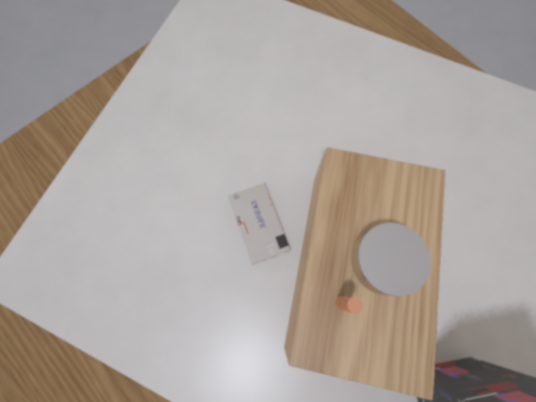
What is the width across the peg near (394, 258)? 0.044m
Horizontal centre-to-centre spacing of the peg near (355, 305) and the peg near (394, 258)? 0.040m
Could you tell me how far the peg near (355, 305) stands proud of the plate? 0.037m
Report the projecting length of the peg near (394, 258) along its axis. 0.021m
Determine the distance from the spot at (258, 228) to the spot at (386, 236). 0.121m
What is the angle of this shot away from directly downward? 15 degrees
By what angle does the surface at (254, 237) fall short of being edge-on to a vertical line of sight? 90 degrees
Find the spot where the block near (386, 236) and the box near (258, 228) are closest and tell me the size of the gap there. 0.010m
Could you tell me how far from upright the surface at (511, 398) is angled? 0 degrees
